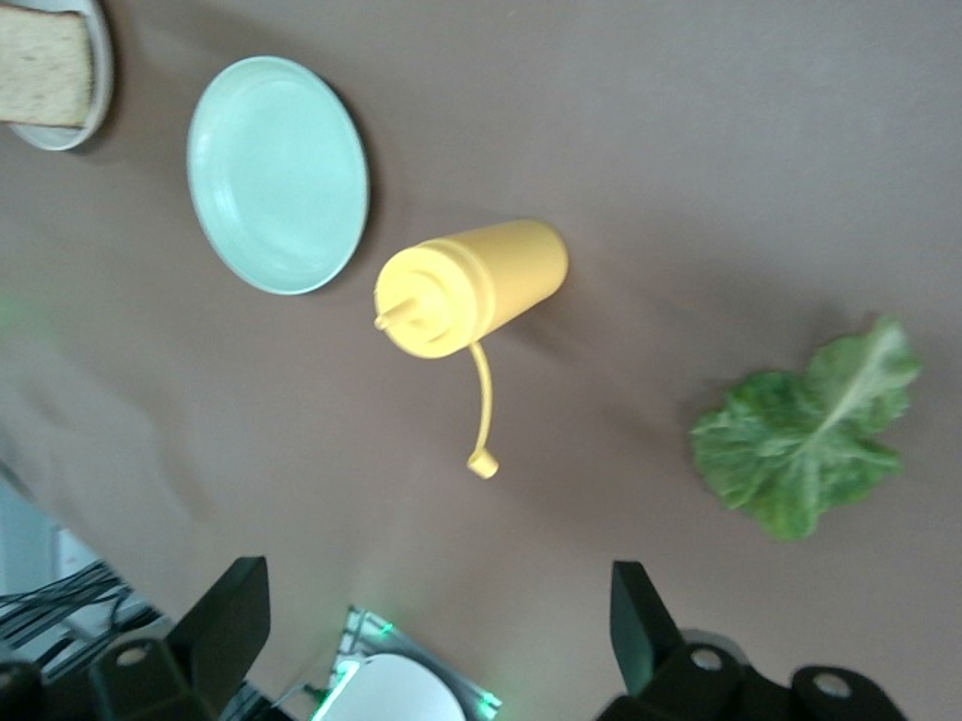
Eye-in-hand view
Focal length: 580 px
<question>As a diptych made by cutting this image in two, which panel shows the green lettuce leaf, right or left?
Options: left | right</question>
<answer>right</answer>
<question>If the image were mistakenly rotated a full 360 degrees, which side of centre would the green lettuce leaf land on, right or left?
Options: right | left</question>
<answer>right</answer>
<question>If this picture were rotated 90 degrees clockwise, which of the green lettuce leaf or the yellow squeeze bottle at (453,289) would be further left?
Options: the green lettuce leaf | the yellow squeeze bottle</question>
<answer>the green lettuce leaf</answer>
